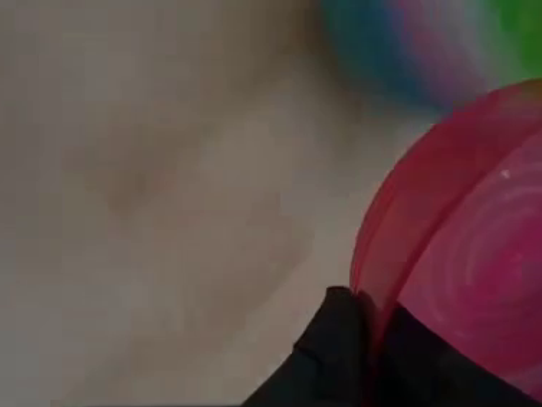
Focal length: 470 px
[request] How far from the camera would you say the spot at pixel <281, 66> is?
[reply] Roughly 252 mm
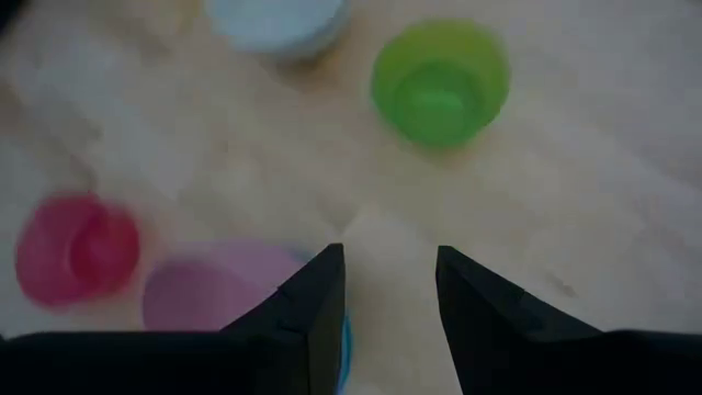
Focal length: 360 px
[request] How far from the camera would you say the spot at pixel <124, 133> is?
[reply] Roughly 424 mm
